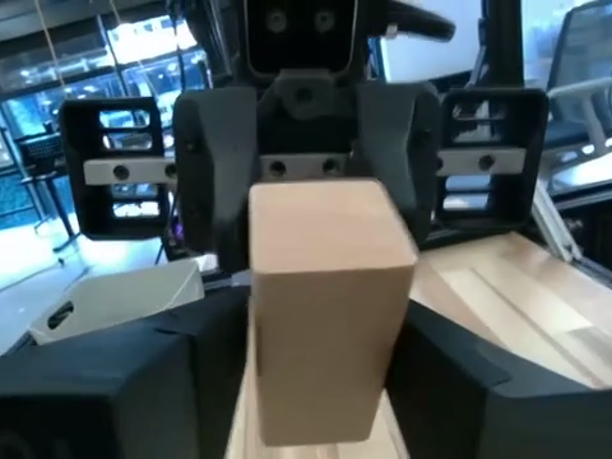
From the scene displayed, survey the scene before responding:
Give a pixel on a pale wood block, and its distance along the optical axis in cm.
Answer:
[328,287], 7.7 cm

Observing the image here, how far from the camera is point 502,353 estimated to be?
0.233ft

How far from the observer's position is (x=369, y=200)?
0.292ft

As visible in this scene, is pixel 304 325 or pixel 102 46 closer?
pixel 304 325

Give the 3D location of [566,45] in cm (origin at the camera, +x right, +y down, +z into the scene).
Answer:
(134.5, -95.6, 226.2)

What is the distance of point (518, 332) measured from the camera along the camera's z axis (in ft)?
1.398

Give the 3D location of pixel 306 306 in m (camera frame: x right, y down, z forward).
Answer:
(0.000, 0.015, 0.079)

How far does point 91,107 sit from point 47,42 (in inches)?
177.52

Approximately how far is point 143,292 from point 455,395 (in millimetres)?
562

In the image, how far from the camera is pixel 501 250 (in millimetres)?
586

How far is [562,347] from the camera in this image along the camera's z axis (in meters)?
0.395

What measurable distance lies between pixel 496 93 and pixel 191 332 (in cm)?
16.1

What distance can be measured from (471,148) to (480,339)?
0.379 ft

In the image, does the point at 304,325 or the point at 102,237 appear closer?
the point at 304,325

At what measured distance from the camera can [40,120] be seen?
377.3 centimetres

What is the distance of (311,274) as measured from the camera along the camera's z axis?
0.244ft

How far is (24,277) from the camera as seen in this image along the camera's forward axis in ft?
10.309

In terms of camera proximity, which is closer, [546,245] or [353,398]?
[353,398]
